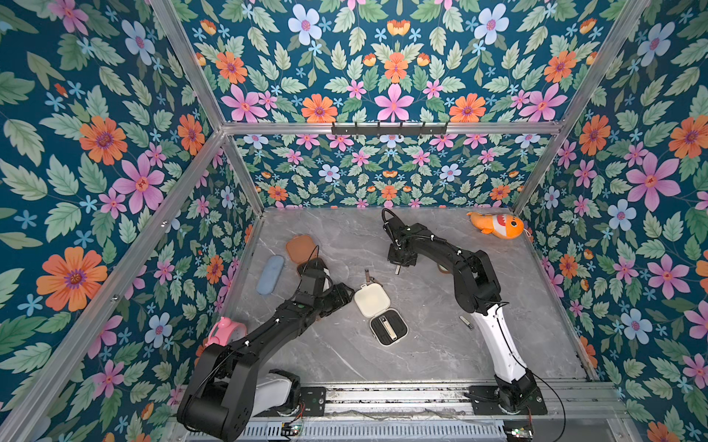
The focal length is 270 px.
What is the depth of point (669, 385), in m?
0.63
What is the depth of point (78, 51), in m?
0.52
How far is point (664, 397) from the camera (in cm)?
64.5
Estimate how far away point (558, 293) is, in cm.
101.5
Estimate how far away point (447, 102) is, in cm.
89.6
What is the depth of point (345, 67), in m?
0.81
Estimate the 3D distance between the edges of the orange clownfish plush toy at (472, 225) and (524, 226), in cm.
19.0
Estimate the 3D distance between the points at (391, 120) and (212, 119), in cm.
60.5
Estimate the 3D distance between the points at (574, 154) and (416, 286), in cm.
70.5
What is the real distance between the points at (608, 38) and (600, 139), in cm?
26.6
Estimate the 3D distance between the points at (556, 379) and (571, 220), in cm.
52.0
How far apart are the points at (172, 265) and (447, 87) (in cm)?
97.9
